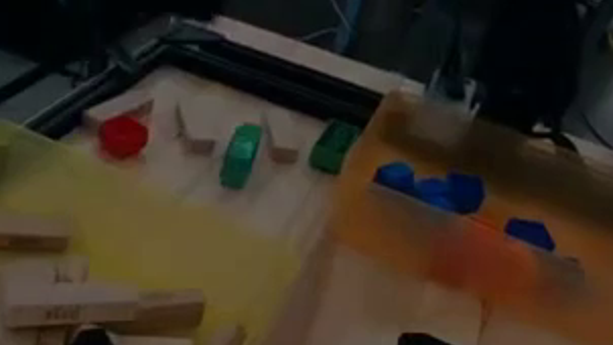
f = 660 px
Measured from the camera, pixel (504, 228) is 0.634 meters away.
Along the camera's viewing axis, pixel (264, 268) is 0.431 meters out.
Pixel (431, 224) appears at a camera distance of 0.521 meters.
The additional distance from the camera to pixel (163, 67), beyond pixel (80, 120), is 0.146 meters.
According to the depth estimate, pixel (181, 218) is 0.442 meters from the camera.
